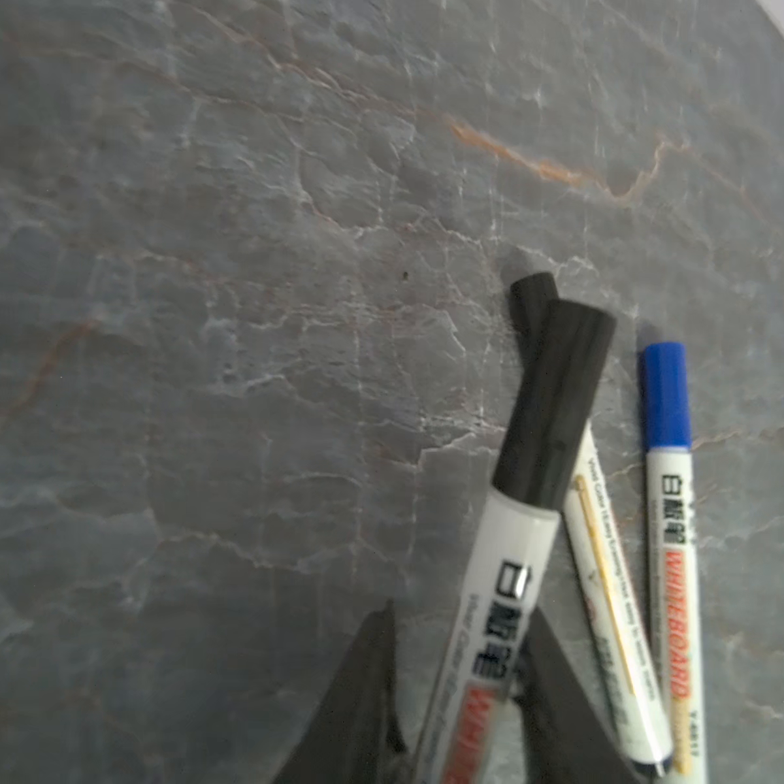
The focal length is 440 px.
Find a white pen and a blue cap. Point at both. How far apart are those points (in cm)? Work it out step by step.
White pen: at (669, 442), depth: about 14.7 cm
Blue cap: at (665, 385), depth: about 15.2 cm
Difference in the image plane: about 1.8 cm
Depth difference = 15.2 - 14.7 = 0.5 cm
Straight-line distance = sqrt(difference in the image plane^2 + depth difference^2) = sqrt(1.8^2 + 0.5^2) = 1.9 cm
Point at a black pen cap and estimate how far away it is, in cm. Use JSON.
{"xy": [534, 289], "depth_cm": 12.9}
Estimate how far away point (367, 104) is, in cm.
12.4
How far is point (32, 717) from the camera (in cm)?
7.7
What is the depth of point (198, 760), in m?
0.087
